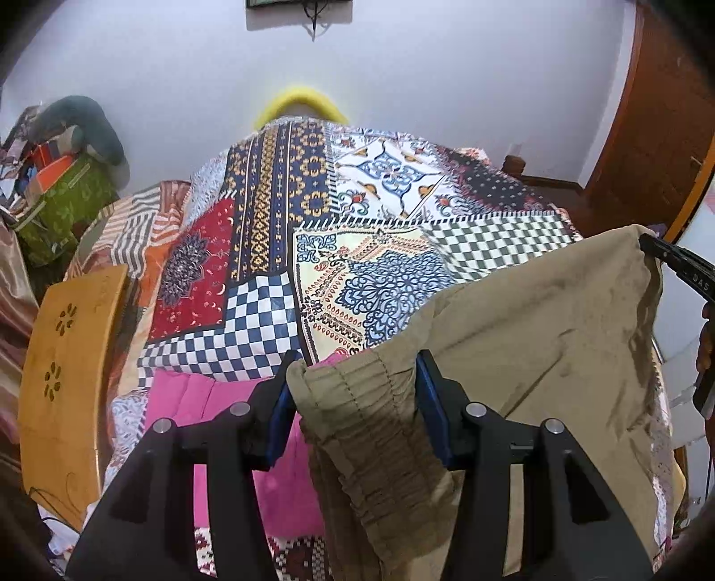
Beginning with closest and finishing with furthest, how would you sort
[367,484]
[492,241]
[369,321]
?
[367,484] < [369,321] < [492,241]

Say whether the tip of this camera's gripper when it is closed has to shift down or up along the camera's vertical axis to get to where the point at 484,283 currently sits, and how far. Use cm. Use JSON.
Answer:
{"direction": "up", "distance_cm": 3.8}

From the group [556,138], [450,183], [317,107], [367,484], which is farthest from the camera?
[556,138]

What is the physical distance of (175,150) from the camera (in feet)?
3.131

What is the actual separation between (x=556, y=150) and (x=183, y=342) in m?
2.217

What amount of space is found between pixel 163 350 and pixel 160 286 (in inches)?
4.93

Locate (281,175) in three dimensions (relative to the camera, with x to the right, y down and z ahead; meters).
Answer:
(-0.115, -0.168, 0.373)

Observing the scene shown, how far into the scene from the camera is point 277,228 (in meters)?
0.337

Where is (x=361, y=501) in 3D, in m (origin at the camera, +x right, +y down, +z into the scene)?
(0.001, 0.095, 0.097)

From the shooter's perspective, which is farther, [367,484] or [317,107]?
[317,107]

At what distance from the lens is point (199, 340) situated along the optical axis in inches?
10.78

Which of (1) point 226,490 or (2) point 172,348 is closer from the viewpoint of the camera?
(1) point 226,490

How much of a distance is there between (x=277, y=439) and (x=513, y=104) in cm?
174.0

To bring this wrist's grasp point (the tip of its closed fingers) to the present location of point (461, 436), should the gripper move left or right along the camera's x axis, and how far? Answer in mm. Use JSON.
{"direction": "right", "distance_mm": 30}

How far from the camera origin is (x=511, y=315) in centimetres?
13.0

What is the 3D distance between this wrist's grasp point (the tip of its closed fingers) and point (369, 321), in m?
0.141

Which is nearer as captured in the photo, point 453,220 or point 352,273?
point 352,273

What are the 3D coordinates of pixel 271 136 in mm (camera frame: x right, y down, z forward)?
(-156, -274, 424)

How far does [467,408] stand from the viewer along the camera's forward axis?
2.99 inches

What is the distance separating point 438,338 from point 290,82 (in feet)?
3.969

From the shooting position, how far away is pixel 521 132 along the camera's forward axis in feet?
4.138

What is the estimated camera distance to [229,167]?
411 mm

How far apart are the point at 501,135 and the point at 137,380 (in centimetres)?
183.5

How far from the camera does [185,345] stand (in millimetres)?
273

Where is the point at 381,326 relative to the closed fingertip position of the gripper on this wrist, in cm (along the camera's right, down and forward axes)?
(2.3, 0.2, 13.5)

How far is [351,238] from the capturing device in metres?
0.345

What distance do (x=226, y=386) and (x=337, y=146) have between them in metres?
0.395
